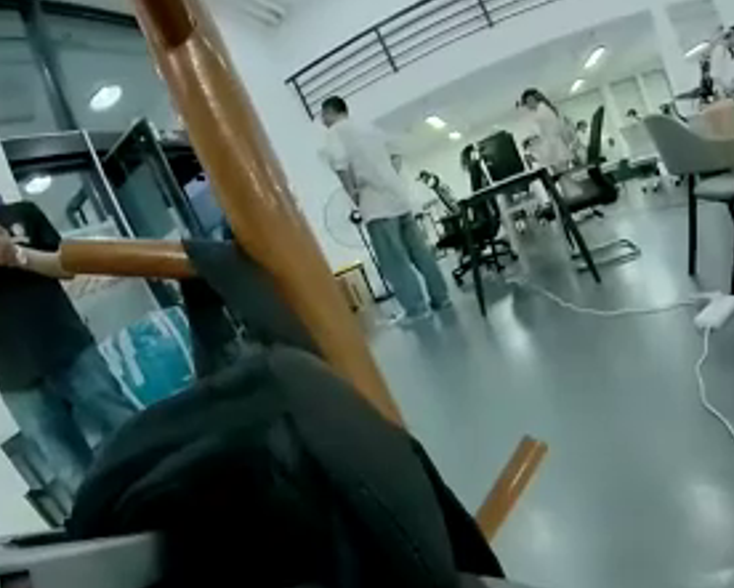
As the crow flies, the rack pole near <190, 41> to pixel <485, 211> is 11.1ft.
As the crow flies, pixel <62, 416> to pixel <695, 445> is 6.1ft.
As the crow flies, pixel <434, 11> to pixel <474, 97> is 4.3ft.
As the crow flies, pixel <612, 83> to pixel <583, 552> is 19.8ft.
By my estimate, the rack pole near <190, 41> is 0.5ft from the camera.
The distance from the camera to pixel <612, 83> is 15.5ft.
Between pixel <434, 11> and pixel <583, 552>, the greater distance from the camera belongs to pixel <434, 11>.
The camera sees pixel <62, 416> at a depth of 3.7ft.
